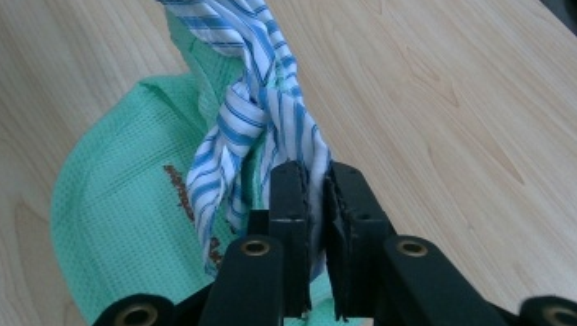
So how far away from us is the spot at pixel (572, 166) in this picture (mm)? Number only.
269
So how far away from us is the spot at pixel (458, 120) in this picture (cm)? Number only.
26.2
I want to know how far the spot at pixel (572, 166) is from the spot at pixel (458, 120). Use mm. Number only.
95
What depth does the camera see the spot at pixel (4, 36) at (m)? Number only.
0.210
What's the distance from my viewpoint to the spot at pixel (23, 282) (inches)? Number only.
6.2
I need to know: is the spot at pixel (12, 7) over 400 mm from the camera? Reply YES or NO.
NO
